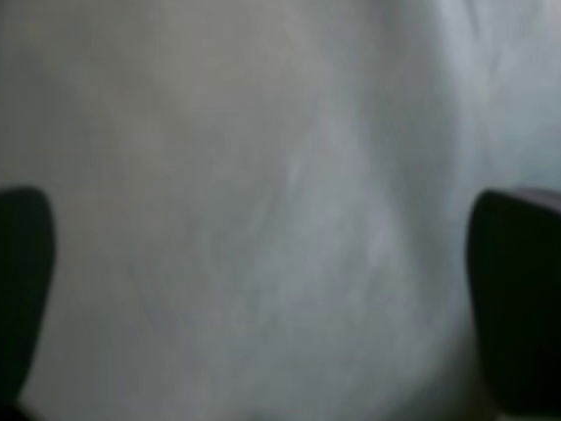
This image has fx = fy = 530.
<question>Of the spot at [351, 129] and the spot at [191, 375], which has the smaller depth?</question>
<answer>the spot at [191, 375]</answer>
<question>Length of the straight line joining the spot at [7, 117] and the spot at [60, 313]? No need to be exact.</question>
<answer>87 mm</answer>
<question>At what distance from the camera does the spot at [386, 280] appear? No need to be exact.</question>
<answer>198 mm</answer>
<question>Check which of the spot at [169, 385] and the spot at [7, 117] is farther from the camera.</question>
<answer>the spot at [7, 117]</answer>
<question>Check: the spot at [461, 270] nearer than 90 mm to camera? Yes or no?</question>
<answer>no</answer>
<question>In this photo, does the spot at [60, 313] lie less than 90 mm from the point the shot was taken from? Yes or no?</question>
<answer>no</answer>
